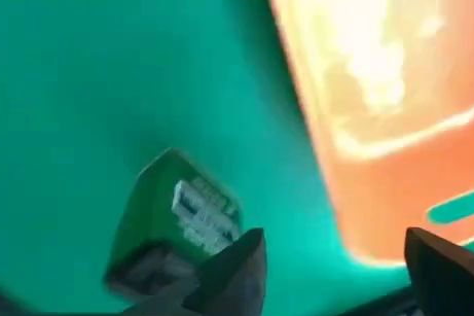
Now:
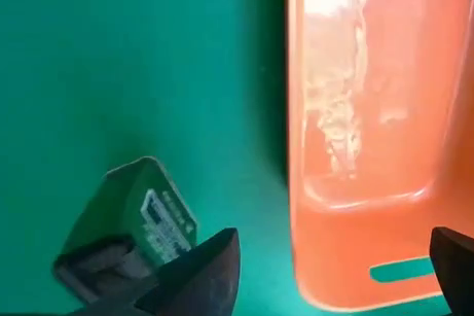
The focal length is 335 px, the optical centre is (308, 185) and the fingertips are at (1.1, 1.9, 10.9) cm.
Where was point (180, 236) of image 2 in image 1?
[223, 219]
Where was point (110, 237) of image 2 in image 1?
[147, 243]
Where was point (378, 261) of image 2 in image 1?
[437, 201]
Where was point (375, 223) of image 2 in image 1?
[427, 158]
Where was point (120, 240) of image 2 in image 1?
[156, 246]
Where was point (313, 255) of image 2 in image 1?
[358, 211]
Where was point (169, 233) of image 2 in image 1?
[209, 220]
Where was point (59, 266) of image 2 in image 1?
[110, 279]
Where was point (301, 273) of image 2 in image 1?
[348, 231]
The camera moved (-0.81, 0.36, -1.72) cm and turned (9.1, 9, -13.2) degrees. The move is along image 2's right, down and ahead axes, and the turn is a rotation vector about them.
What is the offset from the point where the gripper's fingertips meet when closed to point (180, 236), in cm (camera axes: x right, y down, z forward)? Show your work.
Same point in image 1: (223, 219)
Lens distortion: small
With the camera's turn undone = (223, 219) rotated by (-9.1, -9, 13.2) degrees = (149, 249)
Disparity in x = 149 - 180 = -31 px
Pixels from centre = 149 - 308 = -159 px
Depth = (focal length * move right - pixels from centre * move ahead) / disparity = (335 * (-0.81) - (-159) * (-1.72)) / (-31) = (-271.35 - 273.48) / (-31) = -544.83 / (-31) = 17.6 cm
Right of the camera = (x - centre x) * depth / focal length = (180 - 308) * 17.6 / 335 = -6.7 cm
Down from the camera = (y - centre y) * depth / focal length = (236 - 185) * 17.6 / 335 = 2.7 cm
From the fingertips = (right, down, depth) - fingertips = (-6.7, 2.7, 17.6) - (1.1, 1.9, 10.9) = (-7.8, 0.8, 6.7) cm
Between the fingers? no
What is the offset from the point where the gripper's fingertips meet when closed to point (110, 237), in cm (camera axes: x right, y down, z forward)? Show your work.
Same point in image 1: (147, 243)
Lens distortion: small
With the camera's turn undone = (147, 243) rotated by (-9.1, -9, 13.2) degrees = (52, 257)
Disparity in x = 52 - 110 = -58 px
Pixels from centre = 52 - 308 = -256 px
Depth = (focal length * move right - pixels from centre * move ahead) / disparity = (335 * (-0.81) - (-256) * (-1.72)) / (-58) = (-271.35 - 440.32) / (-58) = -711.67 / (-58) = 12.3 cm
Right of the camera = (x - centre x) * depth / focal length = (110 - 308) * 12.3 / 335 = -7.3 cm
Down from the camera = (y - centre y) * depth / focal length = (237 - 185) * 12.3 / 335 = 1.9 cm
From the fingertips = (right, down, depth) - fingertips = (-7.3, 1.9, 12.3) - (1.1, 1.9, 10.9) = (-8.4, 0.0, 1.4) cm
Between the fingers? no
